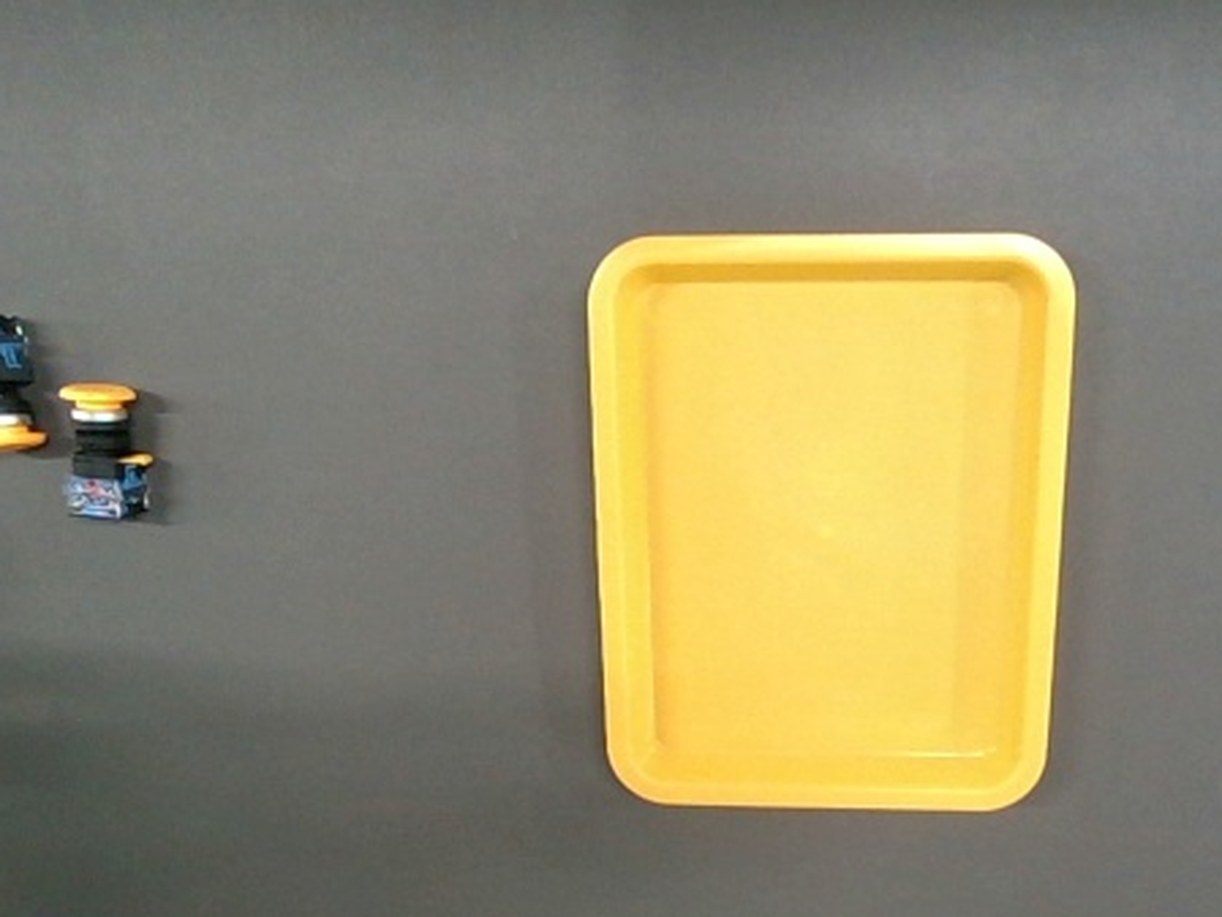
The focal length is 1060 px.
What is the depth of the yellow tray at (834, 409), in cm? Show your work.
Physical size ≈ 33.1 cm
Edge pixels: (831, 238), (831, 804)
Size in pixels = 804 - 238 = 566 px
Distance = focal length * physical size / size in pixels = 1060 * 33.1 / 566 = 62.0 cm
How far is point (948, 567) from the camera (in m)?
0.630
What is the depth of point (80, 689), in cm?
69.6
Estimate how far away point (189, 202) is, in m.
0.614
